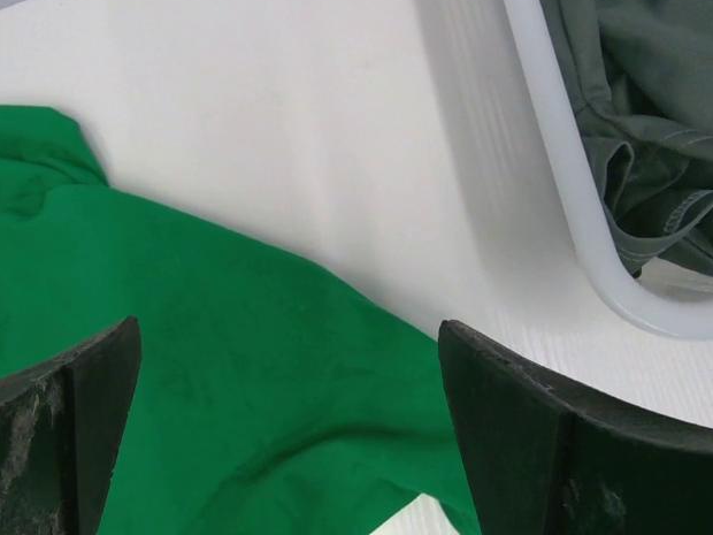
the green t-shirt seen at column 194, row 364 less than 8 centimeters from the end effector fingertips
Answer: no
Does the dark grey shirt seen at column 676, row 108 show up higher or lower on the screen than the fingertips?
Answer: higher
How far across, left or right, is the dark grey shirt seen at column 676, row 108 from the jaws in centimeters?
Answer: 17.6 centimeters to the right
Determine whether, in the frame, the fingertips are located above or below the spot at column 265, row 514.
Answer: above
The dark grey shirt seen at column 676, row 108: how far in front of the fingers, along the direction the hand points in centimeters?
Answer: 11.7 centimeters
